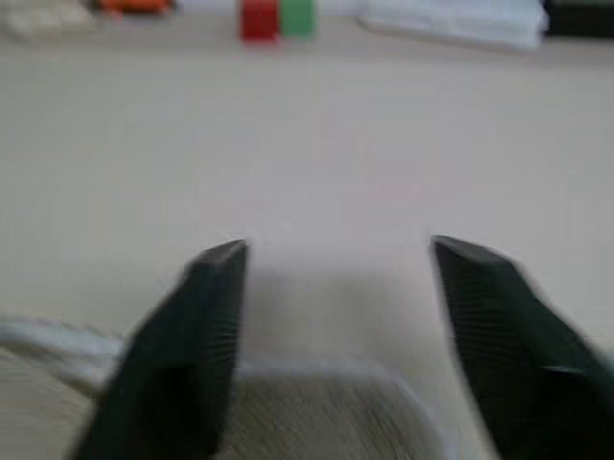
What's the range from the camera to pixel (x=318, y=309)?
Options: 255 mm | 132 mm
132 mm
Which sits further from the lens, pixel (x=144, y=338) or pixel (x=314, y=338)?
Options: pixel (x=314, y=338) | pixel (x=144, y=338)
pixel (x=314, y=338)
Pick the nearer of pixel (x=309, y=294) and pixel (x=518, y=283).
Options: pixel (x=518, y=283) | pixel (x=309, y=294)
pixel (x=518, y=283)
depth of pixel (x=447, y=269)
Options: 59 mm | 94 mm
94 mm
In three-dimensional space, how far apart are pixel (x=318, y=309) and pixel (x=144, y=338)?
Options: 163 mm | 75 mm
75 mm
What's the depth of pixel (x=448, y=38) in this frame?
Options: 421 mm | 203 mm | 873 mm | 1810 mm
421 mm
